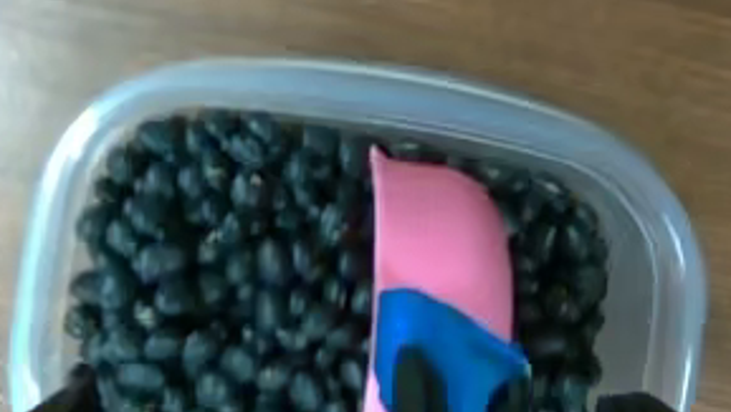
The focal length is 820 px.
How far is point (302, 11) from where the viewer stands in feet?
0.864

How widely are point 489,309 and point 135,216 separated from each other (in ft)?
0.287

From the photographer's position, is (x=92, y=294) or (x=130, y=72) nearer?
(x=92, y=294)

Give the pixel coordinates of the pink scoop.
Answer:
(428, 271)

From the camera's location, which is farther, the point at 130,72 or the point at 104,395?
the point at 130,72

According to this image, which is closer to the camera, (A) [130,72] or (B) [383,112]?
(B) [383,112]

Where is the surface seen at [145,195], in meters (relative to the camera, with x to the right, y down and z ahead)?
(-0.054, -0.003, 0.201)

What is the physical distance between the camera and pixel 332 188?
0.209 metres

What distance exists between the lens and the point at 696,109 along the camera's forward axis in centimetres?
25.5

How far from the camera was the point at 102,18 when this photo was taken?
0.882 feet

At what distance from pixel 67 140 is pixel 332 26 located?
0.099m

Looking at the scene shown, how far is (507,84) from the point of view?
0.260m

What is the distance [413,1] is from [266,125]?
8.3cm

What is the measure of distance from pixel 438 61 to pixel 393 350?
112 mm

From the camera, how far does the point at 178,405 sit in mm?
206

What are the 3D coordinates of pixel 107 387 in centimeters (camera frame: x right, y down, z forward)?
(-6.3, 4.4, 20.4)

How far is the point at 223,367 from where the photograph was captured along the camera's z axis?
0.673ft

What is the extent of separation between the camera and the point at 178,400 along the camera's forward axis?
206 millimetres

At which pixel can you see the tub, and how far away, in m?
(314, 79), 0.195 m
